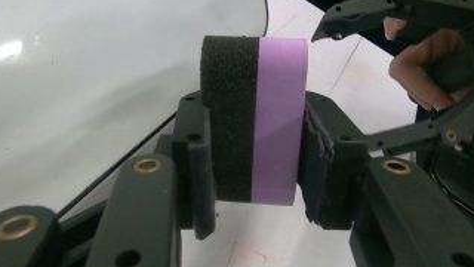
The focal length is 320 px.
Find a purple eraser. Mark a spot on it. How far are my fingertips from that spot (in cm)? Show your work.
Where the fingertips would meet: at (246, 134), depth ~ 10.8 cm
Purple eraser: at (282, 76), depth ~ 10.0 cm
Forward = object depth - fingertip depth = 10.0 - 10.8 = -0.8 cm
Right of the fingertips ~ 1.1 cm
Down from the fingertips ~ -1.8 cm
Distance = sqrt(forward**2 + right**2 + down**2) = sqrt((-0.8)**2 + 1.1**2 + (-1.8)**2) = 2.3 cm
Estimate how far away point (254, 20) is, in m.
0.297
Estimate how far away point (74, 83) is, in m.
0.153
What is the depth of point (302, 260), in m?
0.220
